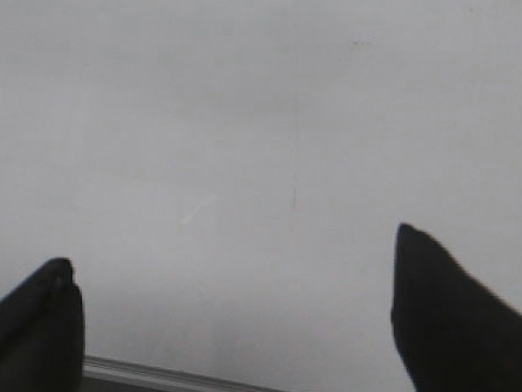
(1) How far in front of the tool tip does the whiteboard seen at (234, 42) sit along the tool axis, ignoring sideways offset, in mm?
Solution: Still 201 mm.
